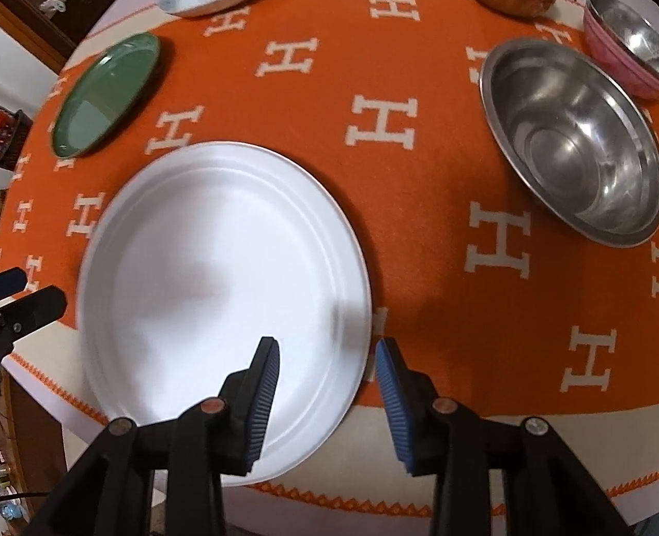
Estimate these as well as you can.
How far does point column 171, row 73 lie from the point of view of this shot? Reply in plain English.
Answer: The camera is separated from point column 171, row 73 by 24.5 cm.
Please verify whether the lens is less than 50 cm from point column 420, row 121. Answer yes or no.
Answer: yes
Point column 410, row 229 — depth? Reply in plain English.
Answer: From the viewpoint of this photo, point column 410, row 229 is 18.4 cm away.
